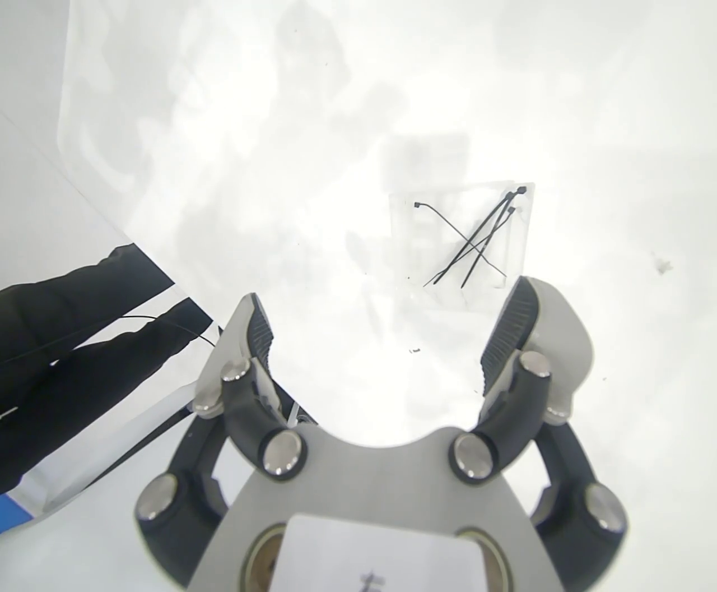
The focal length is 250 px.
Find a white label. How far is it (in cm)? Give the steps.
Pixel: (325, 554)
Edges: (279, 553), (481, 553)
Size in pixels = 481 - 279 = 202 px
Real size ≈ 3.4 cm
Depth = focal length × real size / size in pixels = 250 × 3.4 / 202 = 4.2 cm
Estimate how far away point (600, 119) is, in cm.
16.1
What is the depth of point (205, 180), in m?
0.261
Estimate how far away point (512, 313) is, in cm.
9.5
